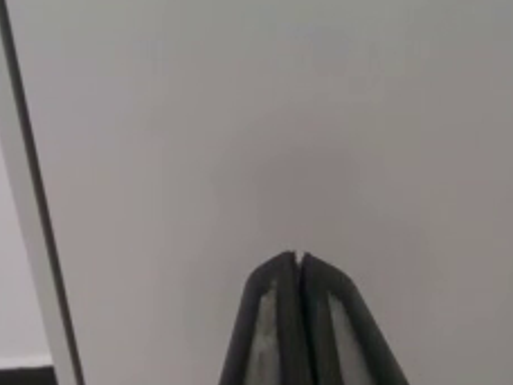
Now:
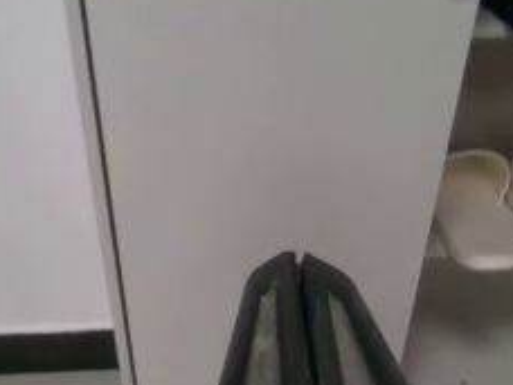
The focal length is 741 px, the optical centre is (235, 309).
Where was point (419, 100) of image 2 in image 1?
out of view
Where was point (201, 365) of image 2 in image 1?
out of view
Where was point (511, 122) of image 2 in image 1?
out of view
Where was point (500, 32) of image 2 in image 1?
out of view
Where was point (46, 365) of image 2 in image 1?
out of view
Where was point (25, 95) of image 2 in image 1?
out of view
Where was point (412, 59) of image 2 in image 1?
out of view
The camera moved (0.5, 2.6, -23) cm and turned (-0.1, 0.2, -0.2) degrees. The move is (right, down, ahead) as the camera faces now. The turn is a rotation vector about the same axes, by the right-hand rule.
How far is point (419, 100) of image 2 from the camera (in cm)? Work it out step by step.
In image 1: out of view, so can't triangulate
Depth ≈ 48.2 cm
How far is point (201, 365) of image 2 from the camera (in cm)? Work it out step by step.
In image 1: out of view, so can't triangulate
Depth ≈ 62.9 cm
